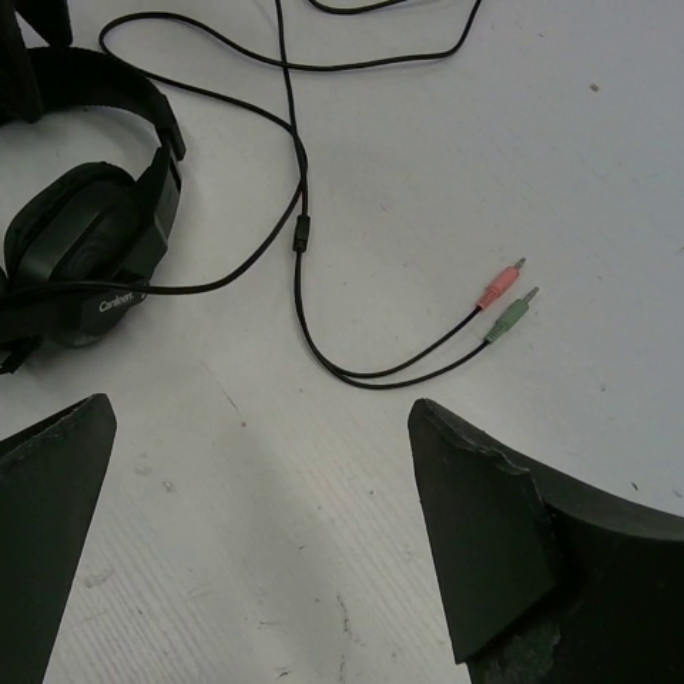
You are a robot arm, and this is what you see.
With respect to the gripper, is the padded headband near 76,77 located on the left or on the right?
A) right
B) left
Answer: B
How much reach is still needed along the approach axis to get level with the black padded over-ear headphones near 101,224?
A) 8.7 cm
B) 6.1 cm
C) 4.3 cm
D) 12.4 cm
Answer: D
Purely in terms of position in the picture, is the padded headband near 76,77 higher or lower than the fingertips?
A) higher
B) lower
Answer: A
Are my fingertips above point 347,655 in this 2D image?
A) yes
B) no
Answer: A
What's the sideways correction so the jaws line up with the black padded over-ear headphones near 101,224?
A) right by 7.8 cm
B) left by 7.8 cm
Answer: B
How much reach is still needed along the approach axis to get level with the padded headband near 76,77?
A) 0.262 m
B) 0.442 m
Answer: A
